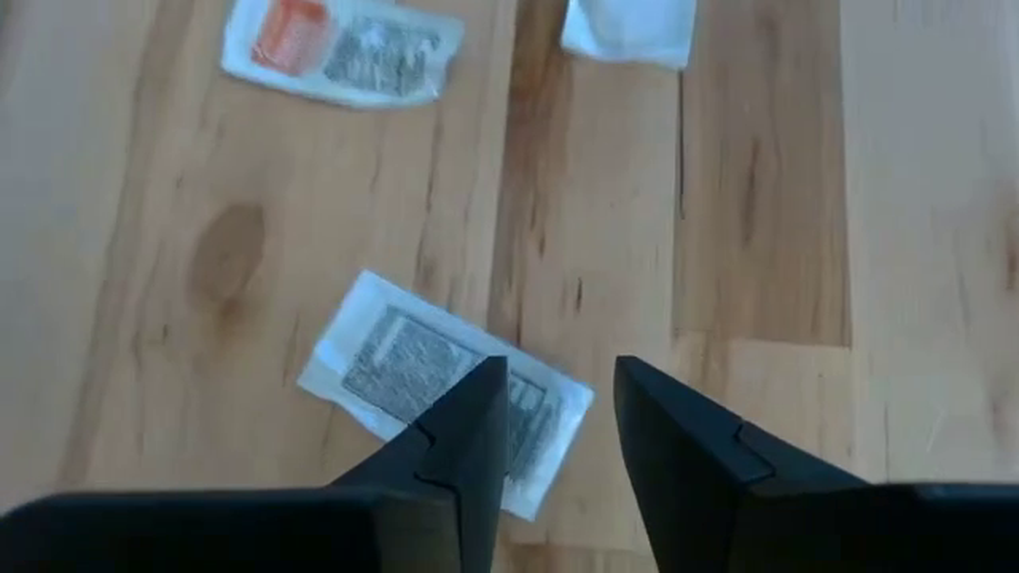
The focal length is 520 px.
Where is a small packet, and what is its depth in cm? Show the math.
Position in the image: (352, 53)
Edge pixels: (225, 30), (446, 67)
Span in pixels = √((446 − 225)² + (67 − 30)²) = 224 px
True span ≈ 6.1 cm
Distance from the camera = focal length × true span / span in pixels = 520 × 6.1 / 224 = 14.2 cm
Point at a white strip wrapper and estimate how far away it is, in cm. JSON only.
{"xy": [398, 349], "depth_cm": 12.2}
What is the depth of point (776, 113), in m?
0.134
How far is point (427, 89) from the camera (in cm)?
13.5
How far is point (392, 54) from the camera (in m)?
0.137
